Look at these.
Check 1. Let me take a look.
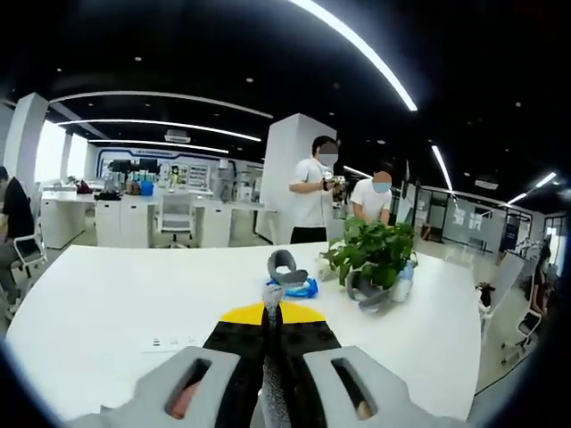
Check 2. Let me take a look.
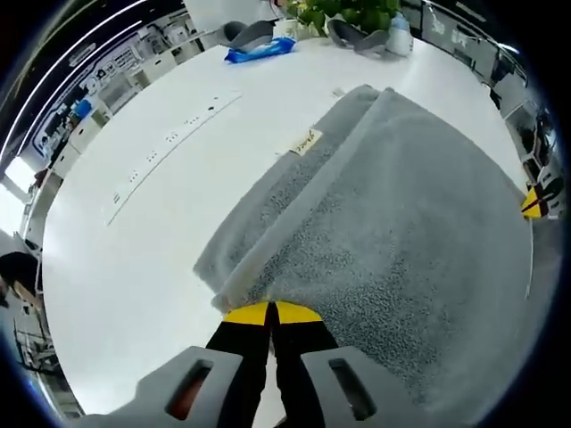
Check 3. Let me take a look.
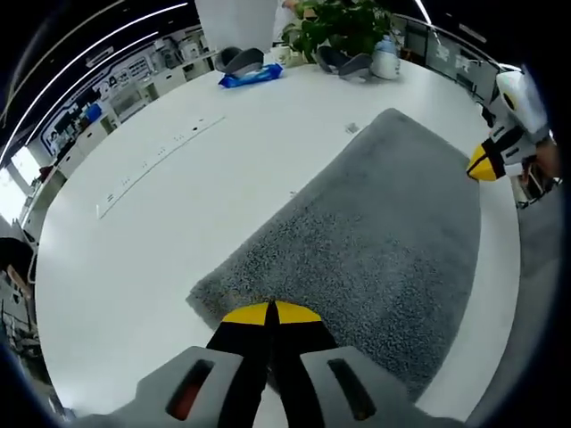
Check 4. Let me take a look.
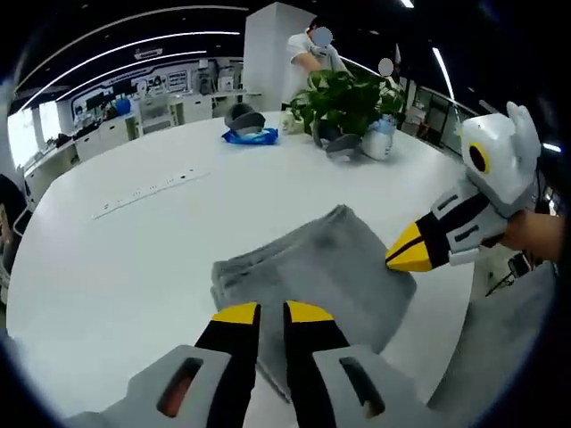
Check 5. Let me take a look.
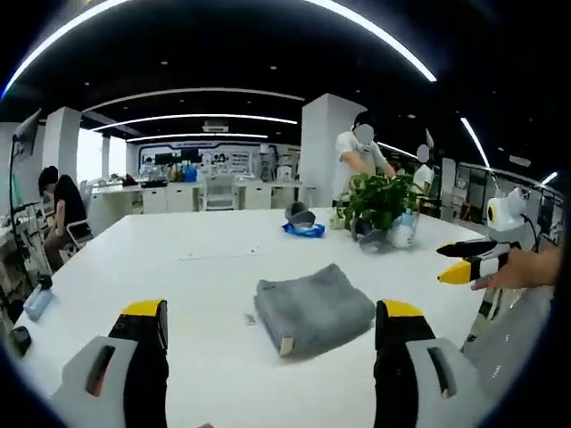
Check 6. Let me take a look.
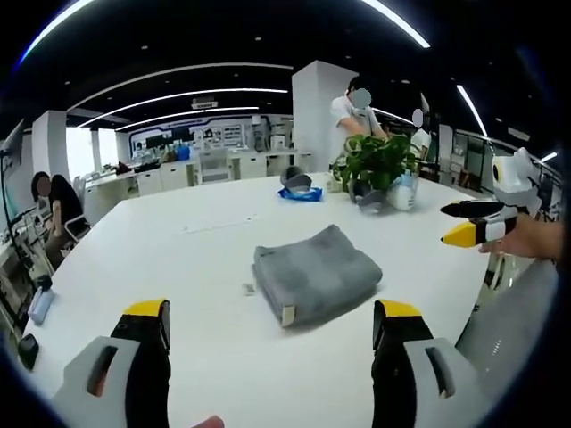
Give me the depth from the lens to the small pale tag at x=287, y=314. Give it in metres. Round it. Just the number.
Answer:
0.2
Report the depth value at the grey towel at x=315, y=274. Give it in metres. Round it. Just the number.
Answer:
0.3
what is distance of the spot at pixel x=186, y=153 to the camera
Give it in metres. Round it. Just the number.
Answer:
3.1
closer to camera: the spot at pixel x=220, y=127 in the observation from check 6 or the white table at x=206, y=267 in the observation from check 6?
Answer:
white table at x=206, y=267 in the observation from check 6
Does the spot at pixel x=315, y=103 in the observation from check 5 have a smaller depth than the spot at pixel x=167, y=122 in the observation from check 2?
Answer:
No
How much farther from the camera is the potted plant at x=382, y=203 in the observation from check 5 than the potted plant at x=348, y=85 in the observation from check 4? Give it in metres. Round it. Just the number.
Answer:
0.2
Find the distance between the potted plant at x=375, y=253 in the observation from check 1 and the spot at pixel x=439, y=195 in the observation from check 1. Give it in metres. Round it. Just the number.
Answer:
7.2
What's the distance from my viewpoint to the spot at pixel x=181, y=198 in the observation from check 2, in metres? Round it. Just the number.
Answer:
0.2
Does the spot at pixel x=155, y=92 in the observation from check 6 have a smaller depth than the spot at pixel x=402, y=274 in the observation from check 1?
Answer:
No
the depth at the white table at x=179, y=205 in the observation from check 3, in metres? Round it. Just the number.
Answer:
0.2
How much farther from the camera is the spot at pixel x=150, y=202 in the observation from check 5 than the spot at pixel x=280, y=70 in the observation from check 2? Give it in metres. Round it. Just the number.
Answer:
2.1
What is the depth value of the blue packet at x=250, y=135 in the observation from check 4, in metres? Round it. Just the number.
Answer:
0.5
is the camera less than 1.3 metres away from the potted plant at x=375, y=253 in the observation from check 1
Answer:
Yes
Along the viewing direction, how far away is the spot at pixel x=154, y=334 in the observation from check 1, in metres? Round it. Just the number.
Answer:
0.3
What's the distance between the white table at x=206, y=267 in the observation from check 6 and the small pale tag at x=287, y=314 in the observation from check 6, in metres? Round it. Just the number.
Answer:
0.2
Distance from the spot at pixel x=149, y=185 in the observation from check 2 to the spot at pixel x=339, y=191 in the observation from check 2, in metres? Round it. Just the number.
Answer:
0.2
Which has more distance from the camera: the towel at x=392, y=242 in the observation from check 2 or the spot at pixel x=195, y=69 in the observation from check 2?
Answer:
spot at pixel x=195, y=69 in the observation from check 2
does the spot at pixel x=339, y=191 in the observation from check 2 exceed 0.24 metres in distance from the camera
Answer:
No
